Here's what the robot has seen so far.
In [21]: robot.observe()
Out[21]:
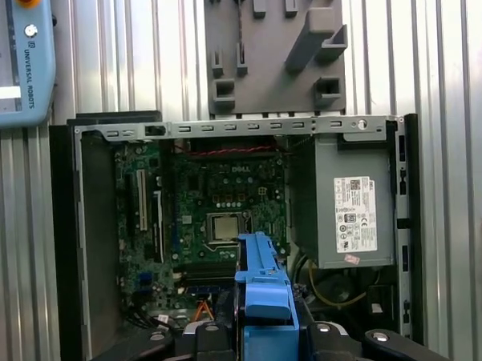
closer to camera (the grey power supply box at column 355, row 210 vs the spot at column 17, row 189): The grey power supply box at column 355, row 210.
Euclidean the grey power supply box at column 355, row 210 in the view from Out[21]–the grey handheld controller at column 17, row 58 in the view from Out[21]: 0.474m.
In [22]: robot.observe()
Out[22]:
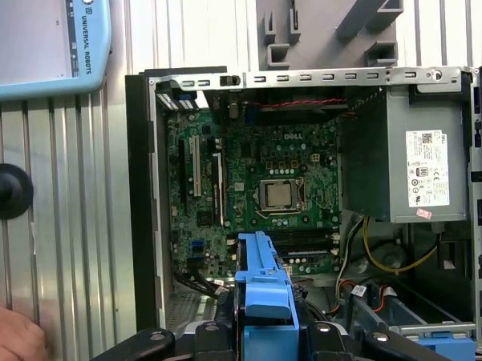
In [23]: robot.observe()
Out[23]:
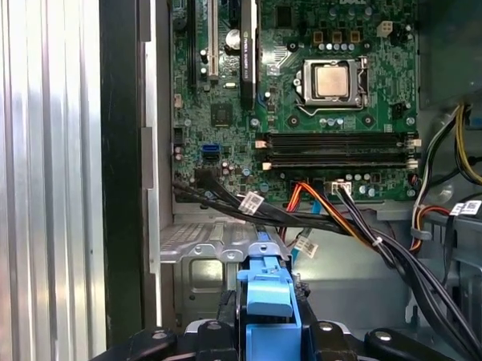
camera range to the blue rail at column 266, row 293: 0.120m.
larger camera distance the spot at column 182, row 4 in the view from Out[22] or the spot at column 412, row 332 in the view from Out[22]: The spot at column 182, row 4 in the view from Out[22].
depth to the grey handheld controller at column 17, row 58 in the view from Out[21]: 0.427m.
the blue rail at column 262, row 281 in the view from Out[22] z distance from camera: 0.138m.
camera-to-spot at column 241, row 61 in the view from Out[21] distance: 0.447m.
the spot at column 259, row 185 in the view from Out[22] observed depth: 0.454m.
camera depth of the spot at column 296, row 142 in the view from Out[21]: 0.407m.
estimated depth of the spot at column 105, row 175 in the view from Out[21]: 0.409m.
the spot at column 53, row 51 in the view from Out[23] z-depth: 0.327m.
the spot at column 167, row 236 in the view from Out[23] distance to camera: 0.246m.
